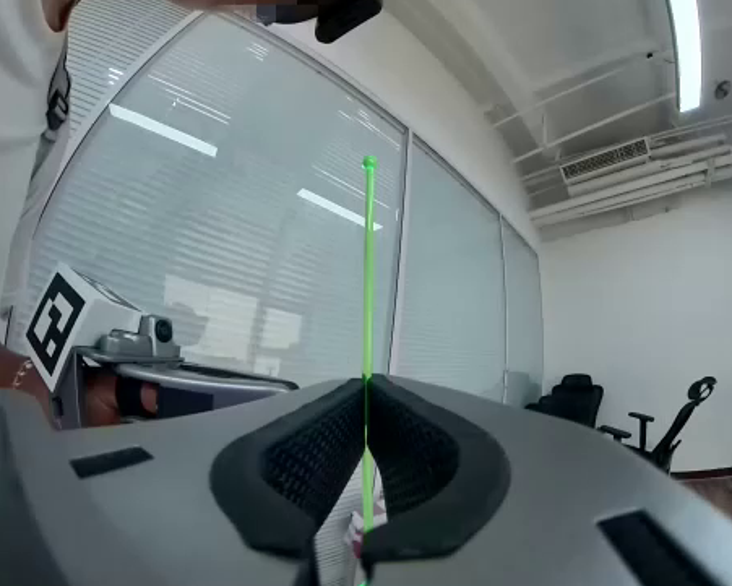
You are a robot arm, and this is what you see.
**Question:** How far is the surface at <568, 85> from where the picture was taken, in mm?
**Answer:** 1359 millimetres

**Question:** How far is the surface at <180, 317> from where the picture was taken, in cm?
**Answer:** 56.3 centimetres

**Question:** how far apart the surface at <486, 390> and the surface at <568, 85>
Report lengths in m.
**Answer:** 2.718 metres

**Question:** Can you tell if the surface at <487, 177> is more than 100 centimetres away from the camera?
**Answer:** yes

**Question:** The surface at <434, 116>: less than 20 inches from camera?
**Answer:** no

